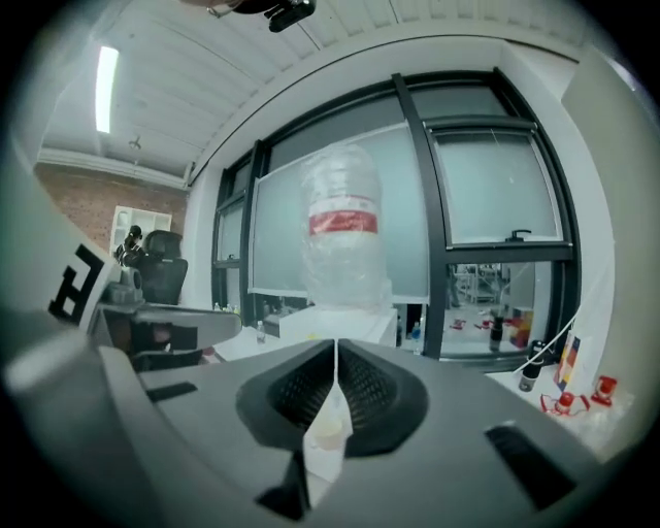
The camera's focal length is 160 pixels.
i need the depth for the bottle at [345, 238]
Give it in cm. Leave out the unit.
38.0
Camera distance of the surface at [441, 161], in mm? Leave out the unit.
726
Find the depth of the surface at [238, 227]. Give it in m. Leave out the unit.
1.715
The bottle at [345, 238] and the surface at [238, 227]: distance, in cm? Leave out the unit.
182.7
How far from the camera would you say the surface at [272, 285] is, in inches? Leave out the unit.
54.1
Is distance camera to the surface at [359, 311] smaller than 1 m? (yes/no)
yes
